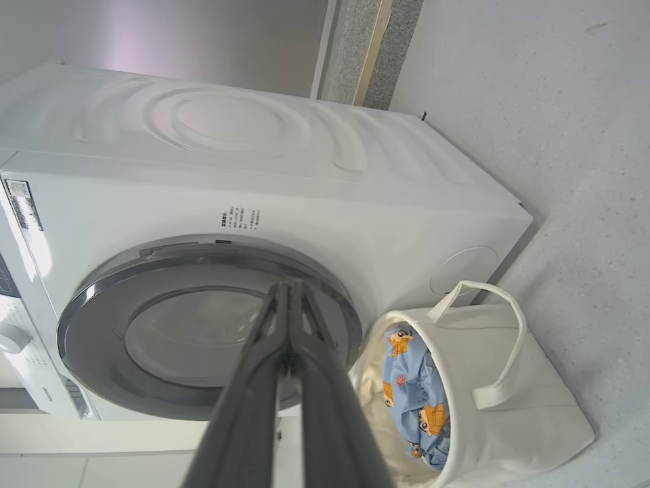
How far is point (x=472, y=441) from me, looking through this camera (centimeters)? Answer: 39.1 cm.
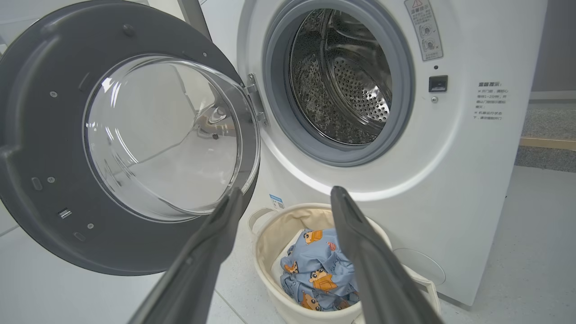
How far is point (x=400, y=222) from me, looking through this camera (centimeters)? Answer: 44.7 cm.
